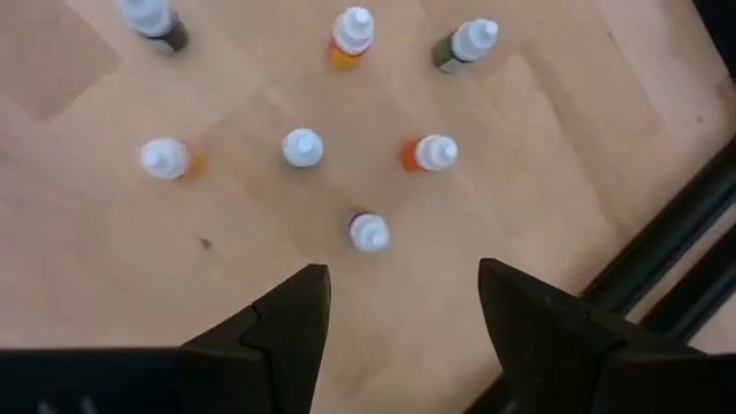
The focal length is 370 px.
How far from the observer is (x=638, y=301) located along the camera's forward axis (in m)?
0.24

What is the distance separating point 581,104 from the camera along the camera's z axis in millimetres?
228

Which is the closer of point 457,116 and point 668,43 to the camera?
point 457,116

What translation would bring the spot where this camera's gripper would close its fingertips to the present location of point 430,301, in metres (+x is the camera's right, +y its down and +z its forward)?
(0.026, 0.036, 0.111)

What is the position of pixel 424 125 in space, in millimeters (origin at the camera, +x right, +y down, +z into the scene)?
(31, -47, 210)

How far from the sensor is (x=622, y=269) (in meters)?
0.24

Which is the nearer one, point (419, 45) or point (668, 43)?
point (419, 45)

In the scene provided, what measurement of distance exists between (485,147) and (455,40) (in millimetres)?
66

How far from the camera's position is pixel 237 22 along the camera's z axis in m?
0.18

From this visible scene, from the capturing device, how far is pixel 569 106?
0.23m

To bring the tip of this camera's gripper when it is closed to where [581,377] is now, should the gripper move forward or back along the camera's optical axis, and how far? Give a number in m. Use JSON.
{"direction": "back", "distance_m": 0.047}

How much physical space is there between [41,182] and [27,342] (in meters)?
0.08

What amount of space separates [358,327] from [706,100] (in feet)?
0.90

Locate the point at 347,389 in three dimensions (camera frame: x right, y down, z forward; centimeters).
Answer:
(-1.3, 10.4, 21.5)

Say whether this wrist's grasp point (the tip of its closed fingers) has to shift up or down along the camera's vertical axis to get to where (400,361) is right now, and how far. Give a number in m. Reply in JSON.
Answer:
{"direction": "down", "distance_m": 0.072}

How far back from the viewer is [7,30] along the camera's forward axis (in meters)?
0.16

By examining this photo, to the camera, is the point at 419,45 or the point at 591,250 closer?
the point at 419,45

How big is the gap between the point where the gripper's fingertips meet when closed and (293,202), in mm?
104

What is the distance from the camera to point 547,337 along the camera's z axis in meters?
0.07

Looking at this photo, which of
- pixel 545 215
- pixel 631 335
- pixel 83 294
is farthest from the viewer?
pixel 545 215

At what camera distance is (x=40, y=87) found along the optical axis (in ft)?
0.55

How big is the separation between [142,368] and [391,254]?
0.18m

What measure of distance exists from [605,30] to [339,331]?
243 mm

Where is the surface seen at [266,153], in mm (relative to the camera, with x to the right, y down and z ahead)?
(-54, -29, 192)

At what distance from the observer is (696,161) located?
0.25 meters

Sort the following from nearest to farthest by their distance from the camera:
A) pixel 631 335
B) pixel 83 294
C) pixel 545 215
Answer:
pixel 631 335
pixel 83 294
pixel 545 215

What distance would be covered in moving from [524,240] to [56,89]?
25.9cm
